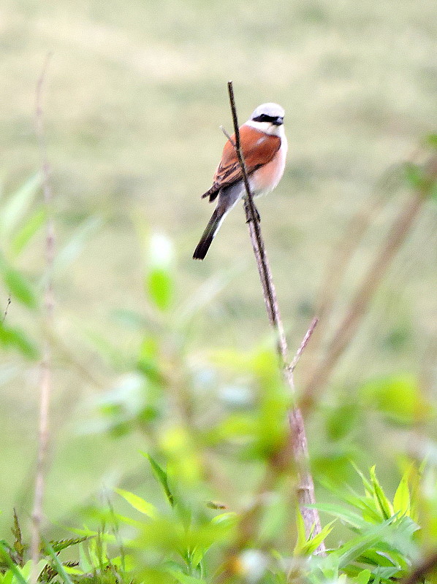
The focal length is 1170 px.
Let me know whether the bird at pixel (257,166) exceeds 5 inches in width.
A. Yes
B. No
B
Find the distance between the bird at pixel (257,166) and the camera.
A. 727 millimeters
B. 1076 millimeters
B
